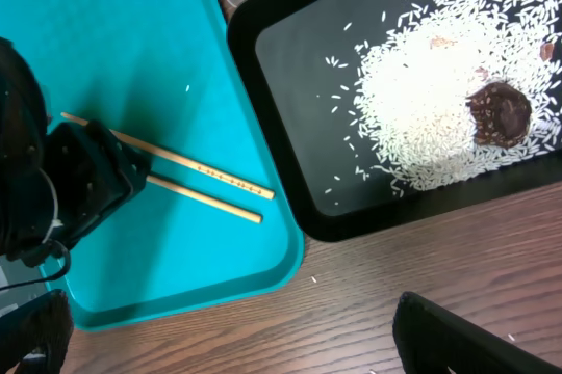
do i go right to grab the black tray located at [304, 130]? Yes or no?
yes

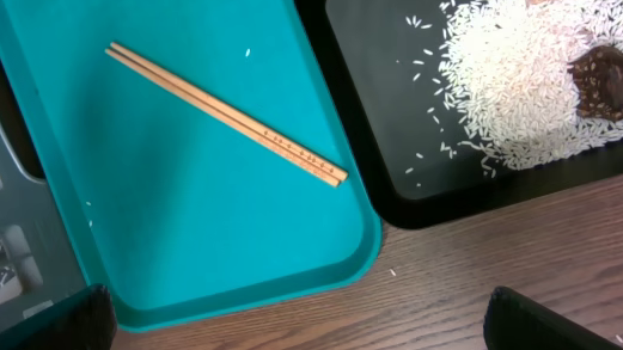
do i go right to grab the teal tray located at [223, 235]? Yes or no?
no

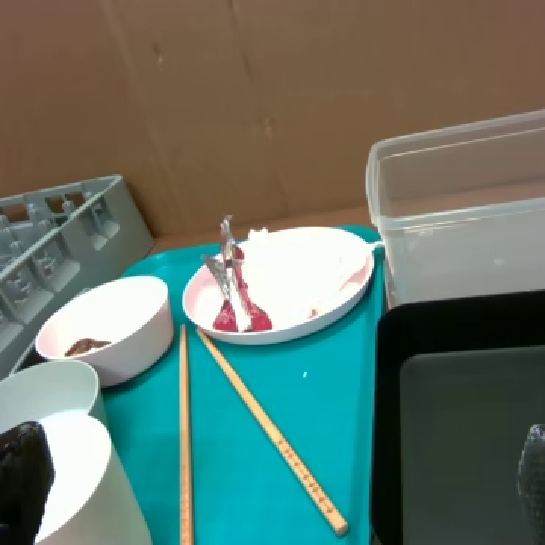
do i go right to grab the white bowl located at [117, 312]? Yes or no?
no

